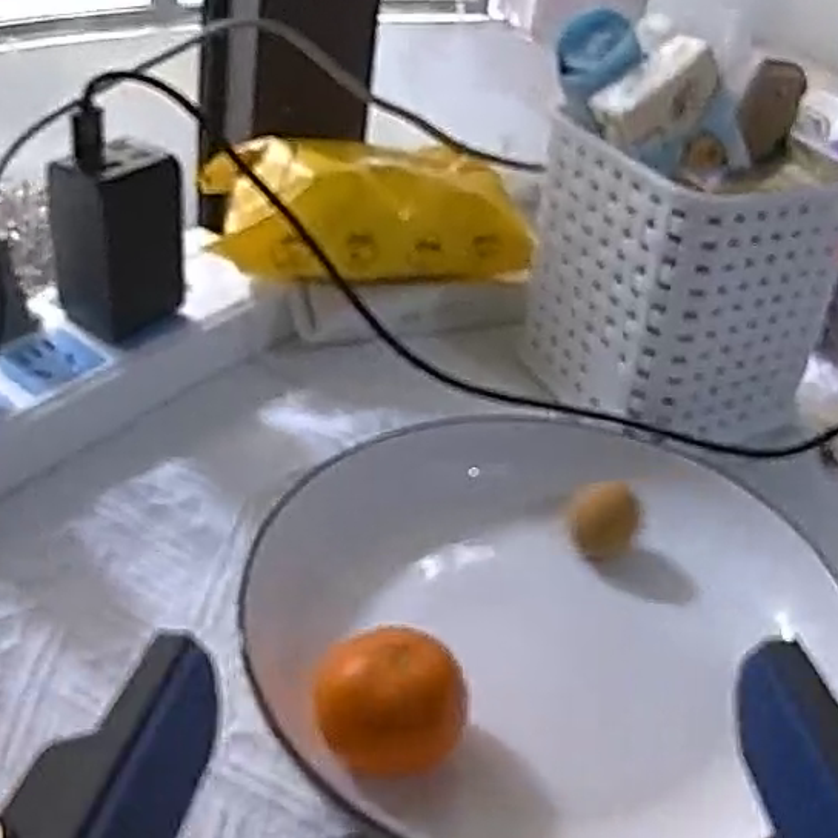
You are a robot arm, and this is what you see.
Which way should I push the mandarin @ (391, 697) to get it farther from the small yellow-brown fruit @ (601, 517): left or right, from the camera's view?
left
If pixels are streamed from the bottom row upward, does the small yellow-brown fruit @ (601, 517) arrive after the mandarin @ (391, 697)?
yes
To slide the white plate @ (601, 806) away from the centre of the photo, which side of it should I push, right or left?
left
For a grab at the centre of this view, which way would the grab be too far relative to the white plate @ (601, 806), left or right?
left
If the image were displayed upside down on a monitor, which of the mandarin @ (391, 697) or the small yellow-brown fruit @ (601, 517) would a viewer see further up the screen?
the mandarin
